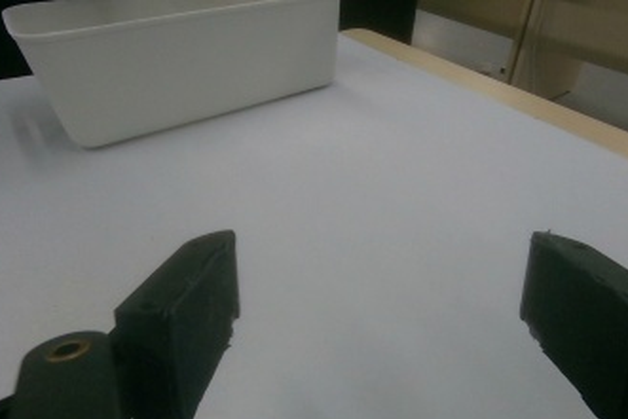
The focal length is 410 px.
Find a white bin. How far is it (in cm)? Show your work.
Pixel: (179, 57)
Edges: (33, 73), (332, 73)
Size in the image = 332 - 33 = 299 px
True size ≈ 25.8 cm
Distance from the camera = focal length * true size / size in the image = 410 * 25.8 / 299 = 35.4 cm
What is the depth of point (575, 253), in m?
0.09
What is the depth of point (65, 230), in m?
0.27
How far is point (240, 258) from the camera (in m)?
0.26
